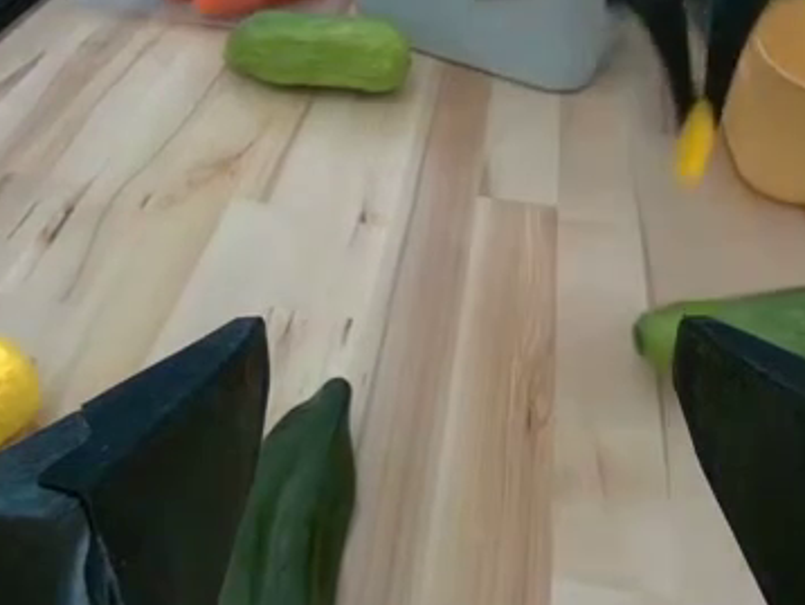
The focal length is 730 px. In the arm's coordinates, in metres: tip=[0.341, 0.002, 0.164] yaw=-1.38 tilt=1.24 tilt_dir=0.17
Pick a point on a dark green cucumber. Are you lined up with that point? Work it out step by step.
Dark green cucumber: at (279, 583)
Where the gripper would land if it went straight down: below the picture
Gap right in the picture ≈ -0.041 m
Gap up in the picture ≈ 0.029 m
Picture right, in the arm's axes = (cos(yaw), sin(yaw)) = (cos(-1.38), sin(-1.38)) = (0.190, -0.982)
Picture up, in the arm's axes = (-sin(yaw), cos(yaw)) = (0.982, 0.190)
Move = gap right * picture right + gap up * picture up = -0.041 * (0.190, -0.982) + 0.029 * (0.982, 0.190) = (0.021, 0.046) m
Target = tip + move = (0.341, 0.002) + (0.021, 0.046) = (0.362, 0.048) m
Length of the move = sqrt(0.021^2 + 0.046^2) = 0.051 m
Lined up (within 0.02 m)? 0.051 >= 0.02, so no
